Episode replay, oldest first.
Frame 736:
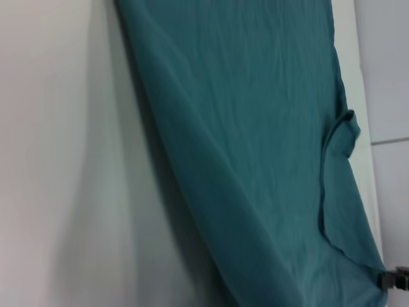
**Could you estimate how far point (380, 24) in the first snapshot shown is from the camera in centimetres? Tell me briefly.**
90.9 centimeters from the camera.

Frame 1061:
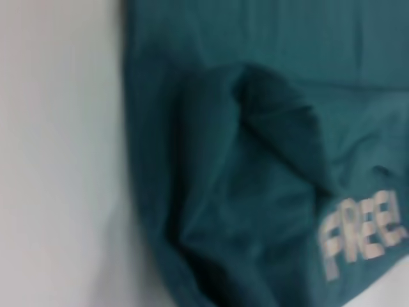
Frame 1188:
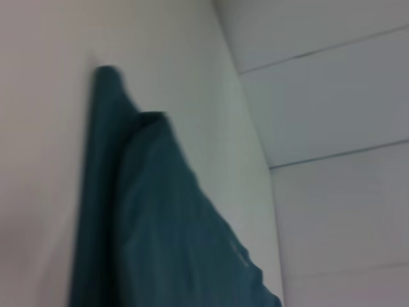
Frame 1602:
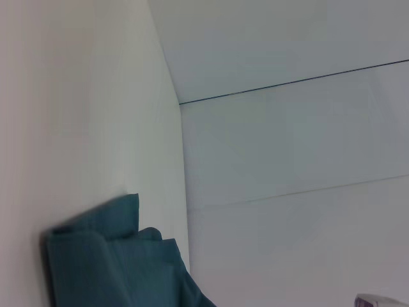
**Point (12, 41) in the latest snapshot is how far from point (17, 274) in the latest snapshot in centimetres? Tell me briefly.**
Estimated: 16.7 centimeters.

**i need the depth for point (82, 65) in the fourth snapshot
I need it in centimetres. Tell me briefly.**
Estimated at 43.1 centimeters.

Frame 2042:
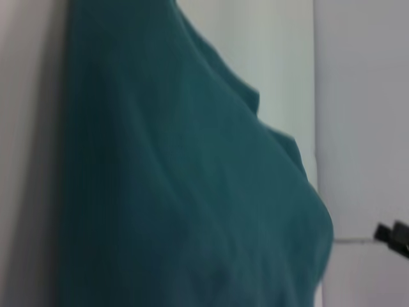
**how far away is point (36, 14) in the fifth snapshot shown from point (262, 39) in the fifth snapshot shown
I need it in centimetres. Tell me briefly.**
Just about 36.6 centimeters.

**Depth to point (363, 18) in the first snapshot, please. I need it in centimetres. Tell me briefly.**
Point (363, 18) in the first snapshot sits about 93.5 centimeters away.

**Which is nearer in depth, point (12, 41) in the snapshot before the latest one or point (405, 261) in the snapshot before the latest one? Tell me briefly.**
Point (12, 41) in the snapshot before the latest one is in front.

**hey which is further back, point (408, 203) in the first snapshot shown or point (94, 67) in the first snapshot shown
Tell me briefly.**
The more distant is point (408, 203) in the first snapshot shown.

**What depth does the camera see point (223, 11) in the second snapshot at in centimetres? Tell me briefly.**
Close to 26.3 centimeters.

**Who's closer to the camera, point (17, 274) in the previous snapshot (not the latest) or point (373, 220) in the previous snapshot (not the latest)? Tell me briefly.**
It's point (17, 274) in the previous snapshot (not the latest).

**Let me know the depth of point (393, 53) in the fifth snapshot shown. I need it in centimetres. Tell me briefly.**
I'd say 82.1 centimeters.

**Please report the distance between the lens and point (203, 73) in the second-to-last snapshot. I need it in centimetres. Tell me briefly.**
Point (203, 73) in the second-to-last snapshot sits about 112.2 centimeters away.

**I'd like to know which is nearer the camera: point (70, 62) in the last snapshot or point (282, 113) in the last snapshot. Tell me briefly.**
Point (70, 62) in the last snapshot is nearer the lens.

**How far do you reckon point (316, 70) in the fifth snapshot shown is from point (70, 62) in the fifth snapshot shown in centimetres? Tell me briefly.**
About 80.8 centimeters.

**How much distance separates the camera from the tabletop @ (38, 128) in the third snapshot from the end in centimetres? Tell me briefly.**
The depth is 20.8 centimeters.

